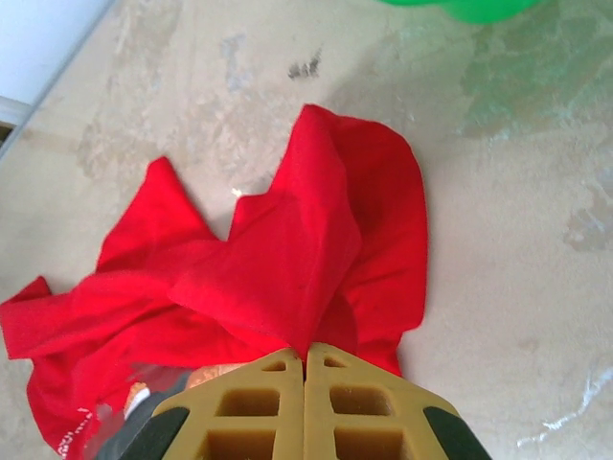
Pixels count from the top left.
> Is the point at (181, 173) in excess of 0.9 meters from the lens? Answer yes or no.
No.
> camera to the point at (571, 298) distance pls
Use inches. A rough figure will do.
About 8 inches.
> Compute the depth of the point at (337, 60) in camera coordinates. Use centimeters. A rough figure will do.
About 28 centimeters.
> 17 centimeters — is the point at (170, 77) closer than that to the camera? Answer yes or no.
No.
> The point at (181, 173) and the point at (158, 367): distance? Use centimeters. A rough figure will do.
About 18 centimeters.
